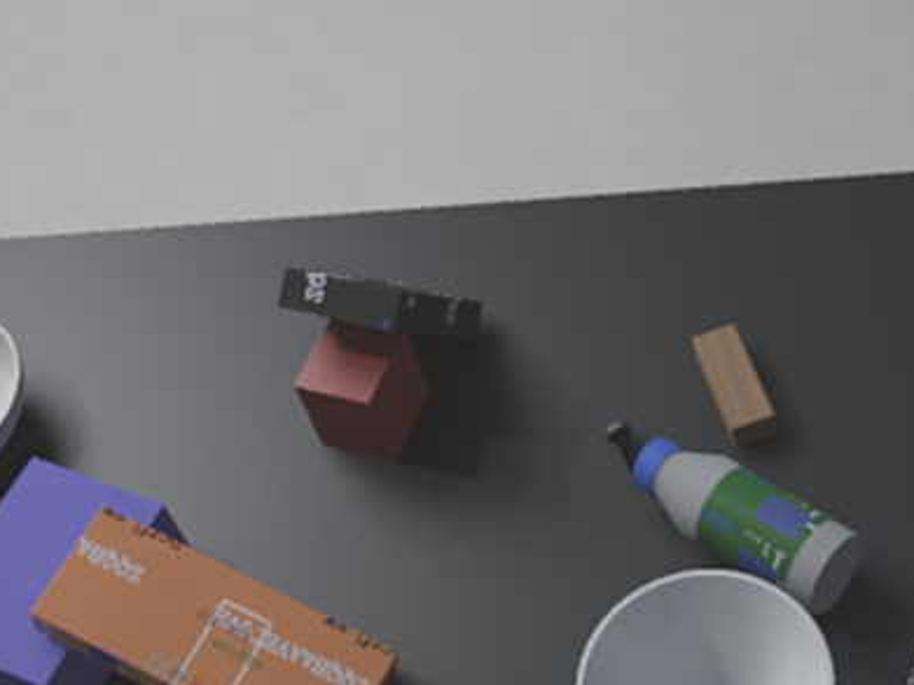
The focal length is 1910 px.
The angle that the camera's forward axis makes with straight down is 39 deg.
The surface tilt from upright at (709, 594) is 31 deg.
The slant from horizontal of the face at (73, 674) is 90 deg.
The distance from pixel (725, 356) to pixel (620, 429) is 7.2 cm.
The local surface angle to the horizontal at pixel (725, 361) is 0 deg.
